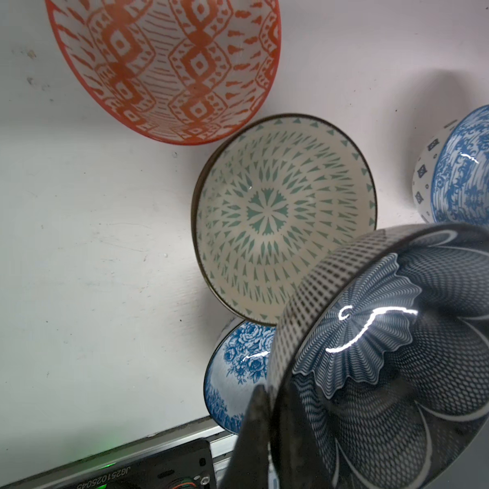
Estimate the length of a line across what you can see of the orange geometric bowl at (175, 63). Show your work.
Actual span ≈ 10.7 cm
Edges: (73, 72), (275, 72)
Span in the image = 275 - 73 = 202 px
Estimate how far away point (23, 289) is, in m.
0.202
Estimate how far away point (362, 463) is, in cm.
12.6
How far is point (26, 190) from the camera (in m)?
0.188
